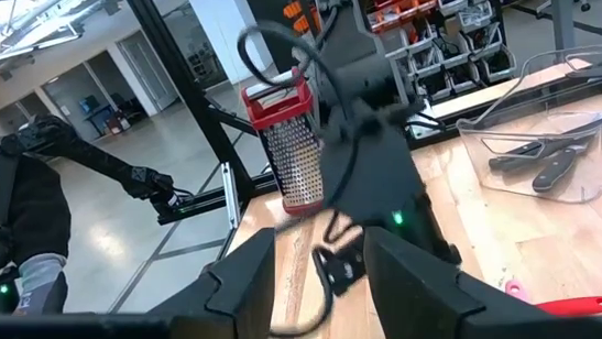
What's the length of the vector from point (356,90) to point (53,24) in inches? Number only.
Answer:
239.3
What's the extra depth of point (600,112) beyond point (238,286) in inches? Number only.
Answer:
20.8
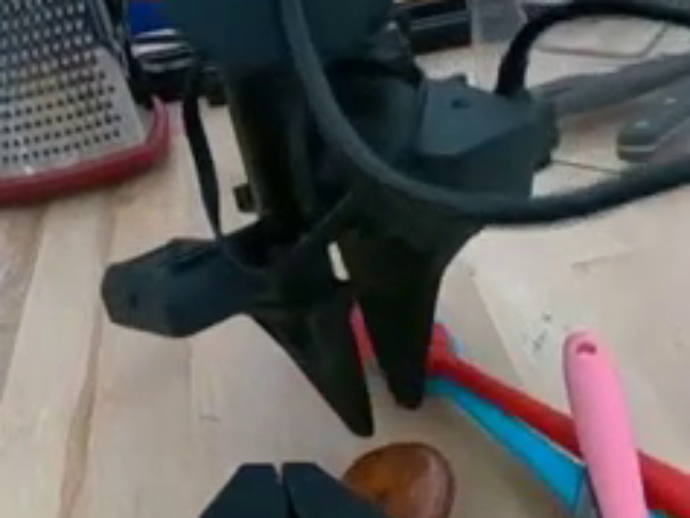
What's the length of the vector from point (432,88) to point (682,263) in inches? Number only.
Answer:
8.1
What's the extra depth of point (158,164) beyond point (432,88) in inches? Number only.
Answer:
12.9
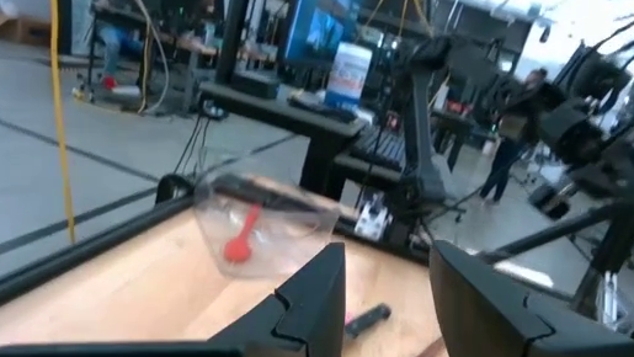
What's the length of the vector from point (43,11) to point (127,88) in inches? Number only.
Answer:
93.2
